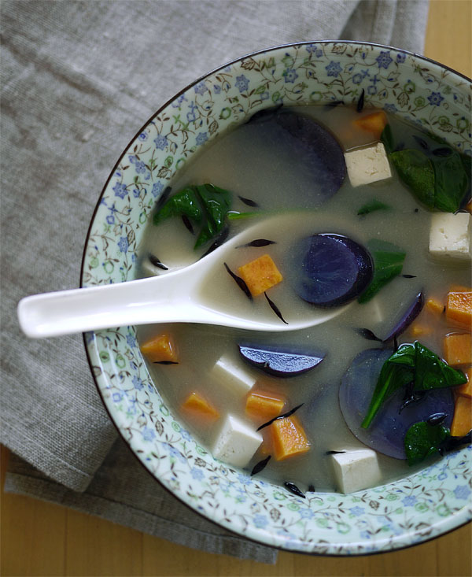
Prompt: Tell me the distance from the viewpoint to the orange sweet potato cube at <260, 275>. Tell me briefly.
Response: The camera is 348 millimetres from the orange sweet potato cube at <260, 275>.

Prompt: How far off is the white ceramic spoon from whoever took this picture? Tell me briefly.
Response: Its depth is about 332 millimetres.

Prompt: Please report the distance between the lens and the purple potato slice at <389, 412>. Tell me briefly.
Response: Somewhere near 345 millimetres.

